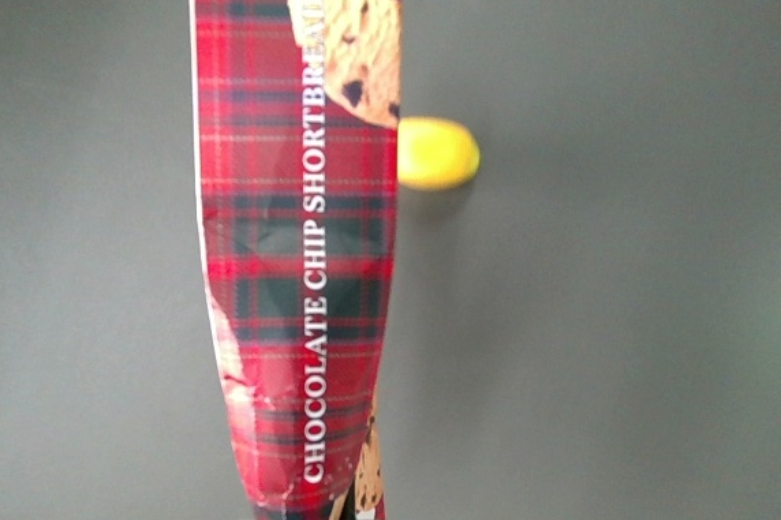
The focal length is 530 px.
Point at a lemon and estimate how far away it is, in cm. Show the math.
Pixel: (440, 153)
Edge pixels: (438, 118), (438, 189)
Apparent span = 189 - 118 = 71 px
Real span ≈ 6.0 cm
Depth = focal length * real span / apparent span = 530 * 6.0 / 71 = 44.8 cm
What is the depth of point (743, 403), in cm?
50.9
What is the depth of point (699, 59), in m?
0.468
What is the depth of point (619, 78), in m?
0.466
